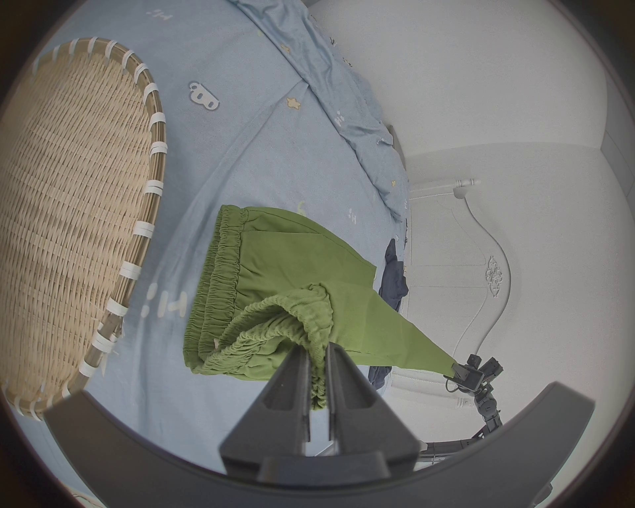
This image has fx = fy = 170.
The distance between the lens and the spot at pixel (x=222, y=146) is 0.177 meters.
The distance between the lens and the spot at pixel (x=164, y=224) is 0.131 meters.
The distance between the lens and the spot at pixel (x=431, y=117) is 1.007 meters.
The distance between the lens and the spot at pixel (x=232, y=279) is 0.170 meters.
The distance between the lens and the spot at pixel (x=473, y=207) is 0.876 meters.
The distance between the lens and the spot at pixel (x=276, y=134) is 0.248 meters.
